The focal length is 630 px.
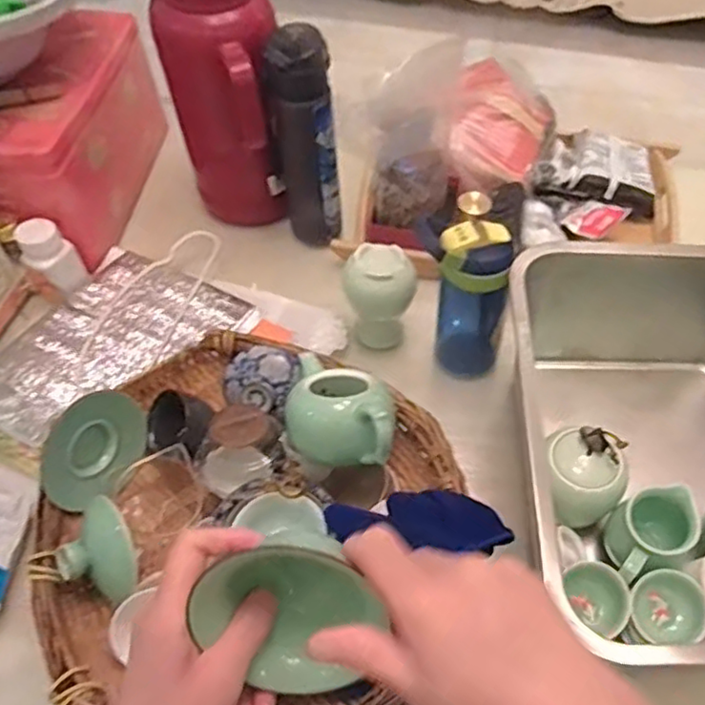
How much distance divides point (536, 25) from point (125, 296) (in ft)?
6.62

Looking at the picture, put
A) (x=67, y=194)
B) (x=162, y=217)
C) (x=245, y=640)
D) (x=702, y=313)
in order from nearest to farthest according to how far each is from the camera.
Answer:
(x=245, y=640)
(x=702, y=313)
(x=67, y=194)
(x=162, y=217)

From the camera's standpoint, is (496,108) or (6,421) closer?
(6,421)

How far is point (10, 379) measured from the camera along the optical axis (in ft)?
2.22

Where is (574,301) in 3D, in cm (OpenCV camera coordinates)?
(23.2, -5.2, 64.9)

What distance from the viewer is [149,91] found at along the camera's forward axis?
3.098 ft

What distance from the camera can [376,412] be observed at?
0.45 meters

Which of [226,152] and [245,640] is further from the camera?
[226,152]

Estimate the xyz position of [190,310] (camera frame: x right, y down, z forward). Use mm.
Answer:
(-170, -39, 744)

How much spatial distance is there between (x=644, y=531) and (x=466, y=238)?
1.024ft

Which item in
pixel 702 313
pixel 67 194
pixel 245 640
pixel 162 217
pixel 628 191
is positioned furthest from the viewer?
pixel 162 217

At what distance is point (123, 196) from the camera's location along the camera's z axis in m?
0.88

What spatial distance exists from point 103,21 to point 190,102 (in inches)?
7.70

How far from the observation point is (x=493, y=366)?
0.70 m

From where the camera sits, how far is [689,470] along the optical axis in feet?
1.97

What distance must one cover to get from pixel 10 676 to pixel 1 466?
0.637 ft

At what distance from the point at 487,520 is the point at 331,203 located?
469mm

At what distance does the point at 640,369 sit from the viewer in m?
0.69

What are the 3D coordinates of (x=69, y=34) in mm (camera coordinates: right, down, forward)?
(-318, -358, 875)

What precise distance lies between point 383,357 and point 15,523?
38.3cm

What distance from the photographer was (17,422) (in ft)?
2.12

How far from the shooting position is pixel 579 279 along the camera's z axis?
632mm

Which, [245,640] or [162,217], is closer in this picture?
[245,640]
